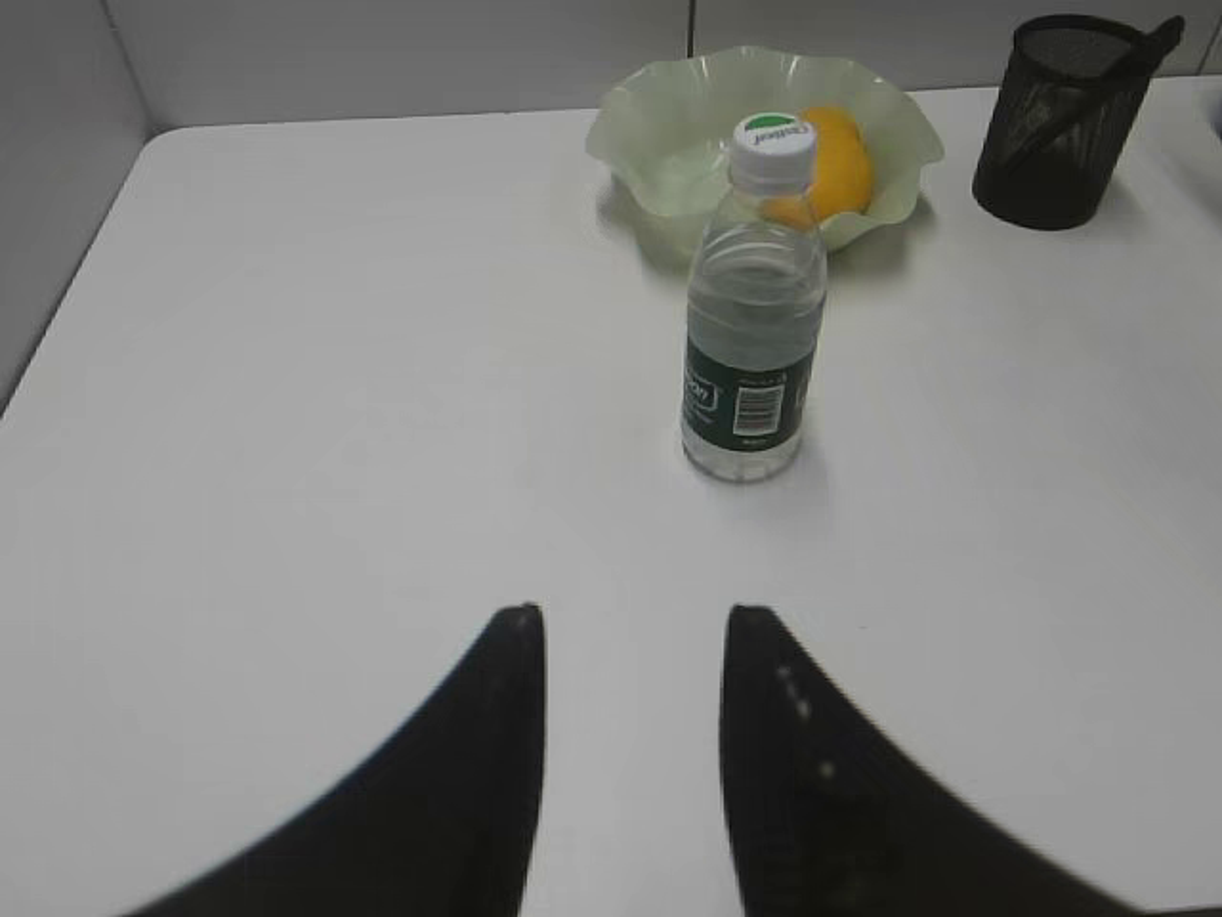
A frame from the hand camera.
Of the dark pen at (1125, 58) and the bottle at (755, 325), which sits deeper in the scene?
The dark pen.
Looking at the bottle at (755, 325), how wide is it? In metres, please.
~0.055 m.
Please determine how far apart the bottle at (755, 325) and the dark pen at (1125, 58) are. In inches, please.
~12.5 in.
